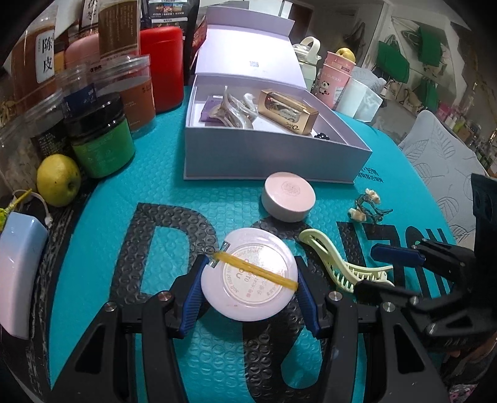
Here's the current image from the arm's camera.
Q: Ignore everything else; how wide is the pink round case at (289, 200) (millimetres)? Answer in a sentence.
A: The real width of the pink round case at (289, 200) is roughly 47 mm.
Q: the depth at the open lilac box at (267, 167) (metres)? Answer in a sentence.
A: The open lilac box at (267, 167) lies at roughly 0.191 m from the camera.
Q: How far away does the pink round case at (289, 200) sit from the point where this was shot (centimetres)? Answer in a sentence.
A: Along the camera's viewing axis, the pink round case at (289, 200) is 16.3 cm out.
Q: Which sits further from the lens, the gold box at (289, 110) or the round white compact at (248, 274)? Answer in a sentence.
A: Looking at the round white compact at (248, 274) and the gold box at (289, 110), the one further back is the gold box.
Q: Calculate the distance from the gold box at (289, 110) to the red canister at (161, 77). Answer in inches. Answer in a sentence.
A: The Euclidean distance from the gold box at (289, 110) to the red canister at (161, 77) measures 8.3 in.
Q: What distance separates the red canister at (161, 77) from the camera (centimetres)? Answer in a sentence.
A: Measured from the camera, the red canister at (161, 77) is 22.1 cm away.
